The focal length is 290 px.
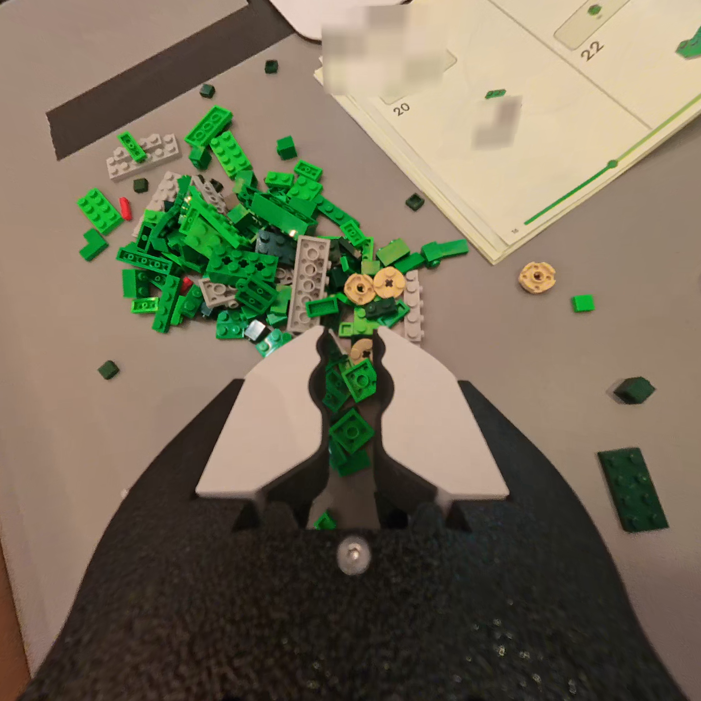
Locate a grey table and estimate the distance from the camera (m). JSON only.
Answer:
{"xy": [57, 436], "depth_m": 0.160}

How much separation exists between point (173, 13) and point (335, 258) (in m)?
0.25

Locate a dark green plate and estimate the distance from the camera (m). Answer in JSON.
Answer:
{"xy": [631, 489], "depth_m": 0.126}

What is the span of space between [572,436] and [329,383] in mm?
116

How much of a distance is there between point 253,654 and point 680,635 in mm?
178

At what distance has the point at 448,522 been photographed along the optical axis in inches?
2.54

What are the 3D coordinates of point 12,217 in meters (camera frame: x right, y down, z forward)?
(-0.225, -0.088, 0.195)

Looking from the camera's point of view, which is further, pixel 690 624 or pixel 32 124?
pixel 32 124

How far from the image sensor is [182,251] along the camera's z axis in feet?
0.52

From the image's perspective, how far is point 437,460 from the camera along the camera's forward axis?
0.07 meters

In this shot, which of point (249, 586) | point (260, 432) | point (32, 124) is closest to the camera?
point (249, 586)

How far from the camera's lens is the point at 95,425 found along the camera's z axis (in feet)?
0.52

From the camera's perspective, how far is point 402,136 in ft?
0.59

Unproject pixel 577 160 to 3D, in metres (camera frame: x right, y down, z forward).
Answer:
(0.125, -0.105, 0.162)

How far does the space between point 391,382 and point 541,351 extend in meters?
0.10

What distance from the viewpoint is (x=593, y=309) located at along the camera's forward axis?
0.15 meters

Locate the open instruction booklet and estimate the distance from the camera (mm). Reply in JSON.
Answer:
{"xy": [531, 125], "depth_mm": 169}

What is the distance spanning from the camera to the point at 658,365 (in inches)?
5.44

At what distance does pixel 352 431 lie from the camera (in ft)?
0.47

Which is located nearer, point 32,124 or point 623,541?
point 623,541
